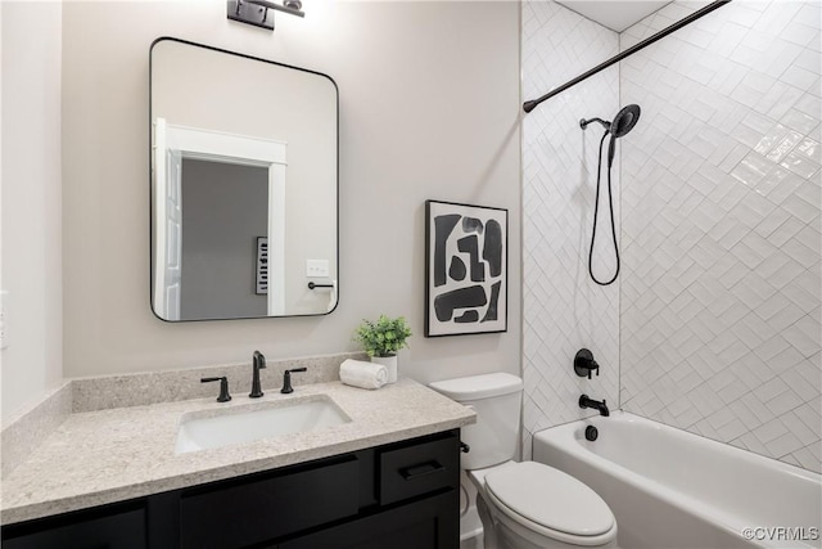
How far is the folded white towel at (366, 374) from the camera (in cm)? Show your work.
Edges: (338, 371), (387, 378)
Physical span ~ 18.5 cm
Span in the image = sqrt((387 - 338)**2 + (378 - 371)**2) = 49 px
Focal length ~ 390 px
Depth = focal length * physical span / span in the image = 390 * 18.5 / 49 = 147.2 cm
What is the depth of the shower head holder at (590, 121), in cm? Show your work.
Edges: (579, 122), (612, 125)
Physical span ~ 18.6 cm
Span in the image = sqrt((612 - 579)**2 + (125 - 122)**2) = 33 px
Depth = focal length * physical span / span in the image = 390 * 18.6 / 33 = 219.8 cm
